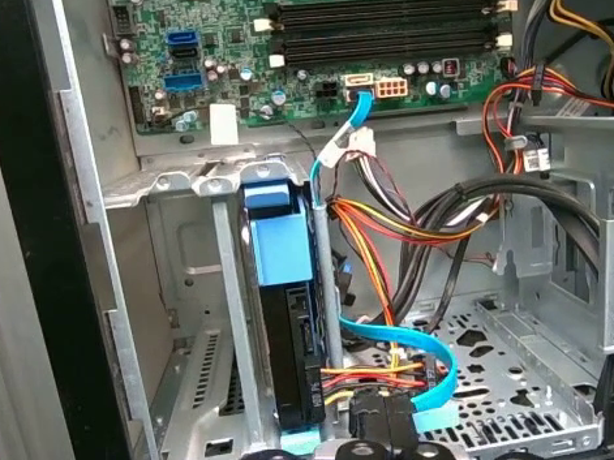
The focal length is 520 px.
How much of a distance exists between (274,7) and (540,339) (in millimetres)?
264

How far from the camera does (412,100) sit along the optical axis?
33.2 centimetres

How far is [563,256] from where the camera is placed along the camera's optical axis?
317mm

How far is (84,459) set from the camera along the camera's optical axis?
195mm

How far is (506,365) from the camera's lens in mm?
299

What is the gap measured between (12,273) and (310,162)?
21.3 centimetres

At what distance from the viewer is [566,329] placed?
312mm

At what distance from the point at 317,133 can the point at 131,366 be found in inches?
7.91

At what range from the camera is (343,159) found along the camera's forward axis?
346mm

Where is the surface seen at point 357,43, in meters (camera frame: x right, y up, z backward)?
(0.032, 0.116, -0.317)

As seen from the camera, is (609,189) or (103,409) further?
(609,189)

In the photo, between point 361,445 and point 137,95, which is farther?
point 137,95

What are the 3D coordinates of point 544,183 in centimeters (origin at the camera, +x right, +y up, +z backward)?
(13.0, 2.6, -27.2)

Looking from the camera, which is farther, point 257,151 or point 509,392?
point 257,151

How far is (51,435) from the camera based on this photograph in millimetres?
384

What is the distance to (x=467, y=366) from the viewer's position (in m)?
0.304

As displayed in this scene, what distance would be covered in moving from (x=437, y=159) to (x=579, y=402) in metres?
0.183
